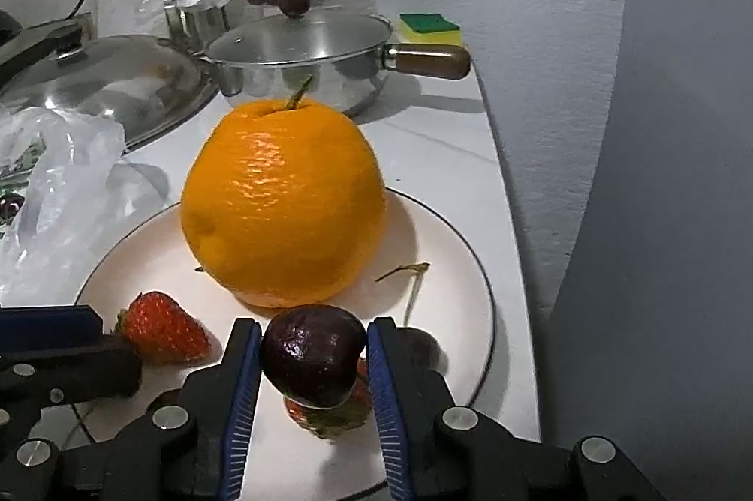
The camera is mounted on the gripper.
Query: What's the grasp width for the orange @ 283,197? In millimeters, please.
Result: around 84 mm
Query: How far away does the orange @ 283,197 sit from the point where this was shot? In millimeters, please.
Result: around 172 mm
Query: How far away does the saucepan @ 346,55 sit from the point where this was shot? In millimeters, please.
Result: around 343 mm
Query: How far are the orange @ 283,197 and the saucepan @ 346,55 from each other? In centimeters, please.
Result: around 20.9 cm
